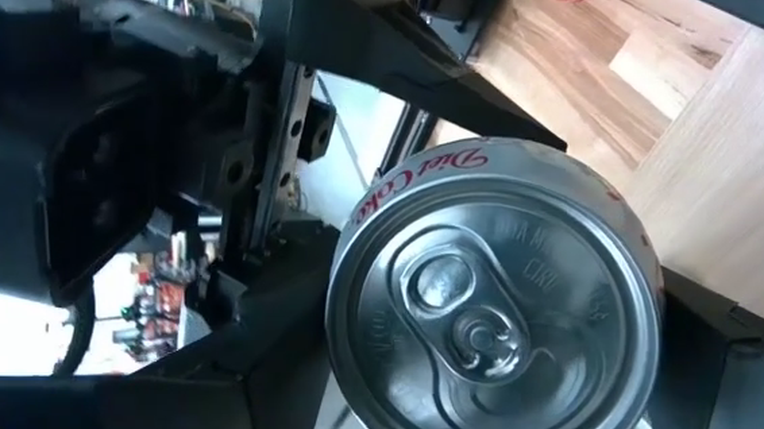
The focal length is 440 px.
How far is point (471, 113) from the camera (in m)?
0.119
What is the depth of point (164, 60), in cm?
11.8
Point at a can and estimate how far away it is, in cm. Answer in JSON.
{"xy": [494, 290], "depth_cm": 7.4}
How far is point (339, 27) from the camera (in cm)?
11.1
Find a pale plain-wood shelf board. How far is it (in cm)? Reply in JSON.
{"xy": [737, 189], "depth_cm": 28.2}
